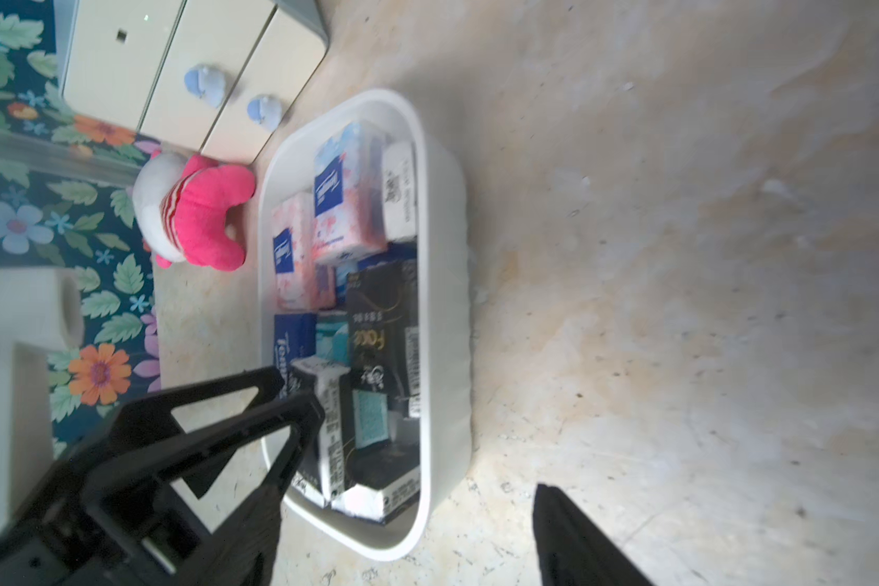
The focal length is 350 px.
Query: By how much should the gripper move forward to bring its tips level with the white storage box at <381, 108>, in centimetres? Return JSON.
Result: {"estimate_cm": 15.9}
